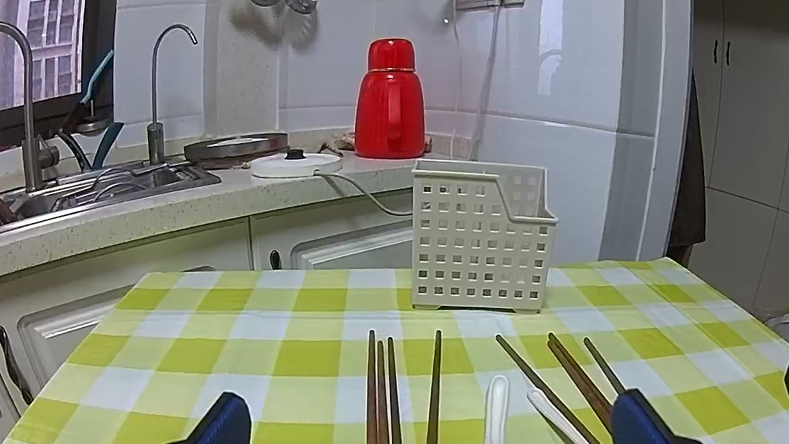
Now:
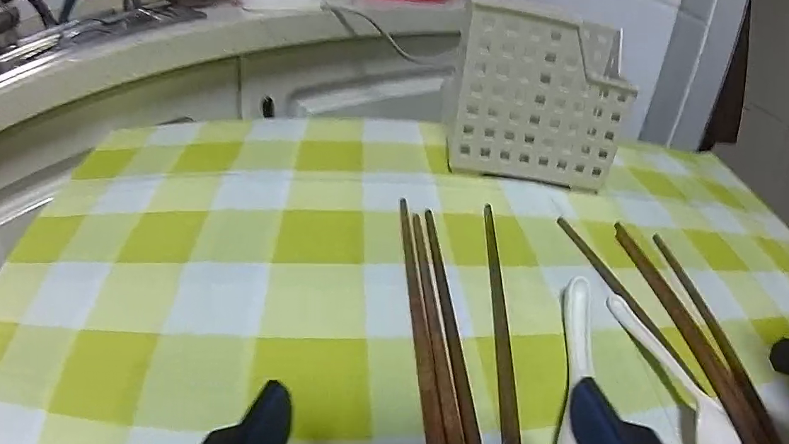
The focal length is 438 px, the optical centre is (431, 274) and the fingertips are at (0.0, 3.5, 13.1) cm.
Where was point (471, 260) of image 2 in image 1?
[419, 371]
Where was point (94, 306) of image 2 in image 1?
[138, 398]
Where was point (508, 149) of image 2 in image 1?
[456, 286]
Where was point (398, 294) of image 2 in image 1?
[360, 394]
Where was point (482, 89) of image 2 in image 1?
[429, 240]
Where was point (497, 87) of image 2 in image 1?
[440, 237]
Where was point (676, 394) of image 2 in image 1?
out of view
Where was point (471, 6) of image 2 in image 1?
[413, 175]
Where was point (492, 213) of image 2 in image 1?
[441, 336]
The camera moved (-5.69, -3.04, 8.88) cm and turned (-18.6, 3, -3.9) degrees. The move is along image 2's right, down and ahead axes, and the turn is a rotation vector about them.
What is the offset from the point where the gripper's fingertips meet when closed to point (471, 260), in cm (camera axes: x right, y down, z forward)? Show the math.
Same point in image 1: (419, 371)
Lens distortion: small
Without the rotation = (419, 371) rotated by (18.6, -3, 3.9) degrees = (395, 225)
Parallax in x = 395 − 471 = -76 px
Pixels from centre = 395 − 431 = -36 px
Depth = (focal length × move right − pixels from centre × move ahead) ÷ parallax = (438 × (-5.69) − (-36) × 8.88) ÷ (-76) = (-2492.22 − (-319.68)) ÷ (-76) = -2172.54 ÷ (-76) = 28.6 cm
Right of the camera = (x − centre x) × depth ÷ focal length = (471 − 431) × 28.6 ÷ 438 = 2.6 cm
Down from the camera = (y − centre y) × depth ÷ focal length = (260 − 274) × 28.6 ÷ 438 = -0.9 cm
Offset = (right, down, depth) − fingertips = (2.6, -0.9, 28.6) − (0.0, 3.5, 13.1) = (2.6, -4.4, 15.5) cm
Between the fingers? no
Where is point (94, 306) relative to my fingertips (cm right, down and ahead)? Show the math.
Same point in image 1: (138, 398)
Lens distortion: too large to triangulate
Depth ≈ 20.3 cm
Right of the camera ≈ -20.1 cm
Down from the camera ≈ 1.9 cm
Offset = (right, down, depth) − fingertips = (-20.1, 1.9, 20.3) − (0.0, 3.5, 13.1) = (-20.1, -1.6, 7.2) cm
Between the fingers? no
